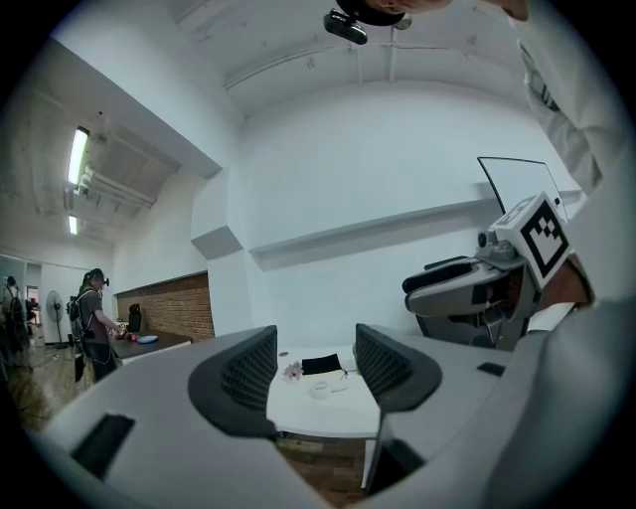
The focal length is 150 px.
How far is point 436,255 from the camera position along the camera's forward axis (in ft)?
2.808

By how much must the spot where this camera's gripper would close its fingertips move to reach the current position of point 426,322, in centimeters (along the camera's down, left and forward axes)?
(28.2, -51.3, 47.4)

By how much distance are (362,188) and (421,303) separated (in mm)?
901

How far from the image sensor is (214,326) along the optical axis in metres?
0.952

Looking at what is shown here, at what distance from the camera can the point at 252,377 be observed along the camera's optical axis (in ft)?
0.206

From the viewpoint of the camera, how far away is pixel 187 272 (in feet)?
3.942

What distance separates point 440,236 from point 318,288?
93.2 centimetres

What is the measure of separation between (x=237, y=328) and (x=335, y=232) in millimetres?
944

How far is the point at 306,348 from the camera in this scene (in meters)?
0.906

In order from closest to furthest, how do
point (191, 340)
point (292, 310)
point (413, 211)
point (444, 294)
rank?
point (444, 294) < point (413, 211) < point (292, 310) < point (191, 340)

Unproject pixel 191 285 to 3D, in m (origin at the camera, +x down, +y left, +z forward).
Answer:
(0.366, 1.386, 1.340)

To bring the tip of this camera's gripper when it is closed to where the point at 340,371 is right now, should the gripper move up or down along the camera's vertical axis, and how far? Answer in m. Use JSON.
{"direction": "down", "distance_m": 0.488}

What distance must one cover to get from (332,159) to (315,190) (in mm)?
275

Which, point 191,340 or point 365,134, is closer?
point 365,134

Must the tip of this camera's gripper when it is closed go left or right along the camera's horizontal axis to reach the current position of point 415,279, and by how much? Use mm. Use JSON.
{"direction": "right", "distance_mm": 133}

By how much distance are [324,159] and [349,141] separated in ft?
0.807

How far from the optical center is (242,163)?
3.820ft

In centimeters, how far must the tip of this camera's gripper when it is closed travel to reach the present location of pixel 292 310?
99.0

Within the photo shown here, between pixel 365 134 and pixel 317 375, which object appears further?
pixel 365 134

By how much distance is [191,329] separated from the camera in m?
1.264

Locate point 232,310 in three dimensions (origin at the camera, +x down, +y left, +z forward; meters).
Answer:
(0.408, 0.599, 0.928)

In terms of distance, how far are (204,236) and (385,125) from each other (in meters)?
1.601

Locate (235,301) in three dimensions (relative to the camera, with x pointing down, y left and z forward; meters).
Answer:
(0.341, 0.570, 0.932)

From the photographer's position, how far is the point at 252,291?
953mm

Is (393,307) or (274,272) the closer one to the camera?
(393,307)

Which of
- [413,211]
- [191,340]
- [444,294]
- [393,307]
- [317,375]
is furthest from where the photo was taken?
[191,340]

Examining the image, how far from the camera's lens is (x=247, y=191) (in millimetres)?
1084
